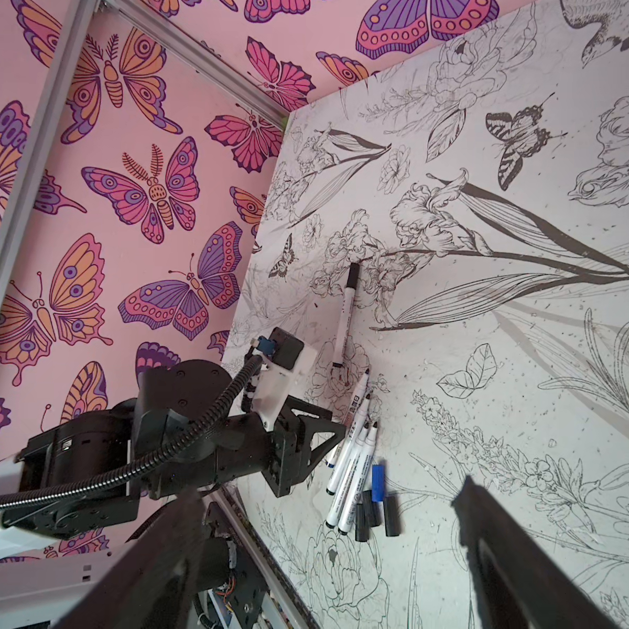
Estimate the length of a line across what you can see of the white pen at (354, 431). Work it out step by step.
Physical size ≈ 12.3 cm
Endpoints: (329, 494), (370, 395)
Apparent size = √((370 − 329)² + (494 − 395)²) = 107 px
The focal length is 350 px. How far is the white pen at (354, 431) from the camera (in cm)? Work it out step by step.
Distance = focal length × physical size / apparent size = 350 × 12.3 / 107 = 40.2 cm
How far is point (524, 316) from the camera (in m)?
0.32
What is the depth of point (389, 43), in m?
0.53
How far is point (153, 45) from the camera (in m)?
0.66
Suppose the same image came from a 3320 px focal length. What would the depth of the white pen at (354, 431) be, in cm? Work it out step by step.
Distance = focal length × physical size / apparent size = 3320 × 12.3 / 107 = 381.6 cm
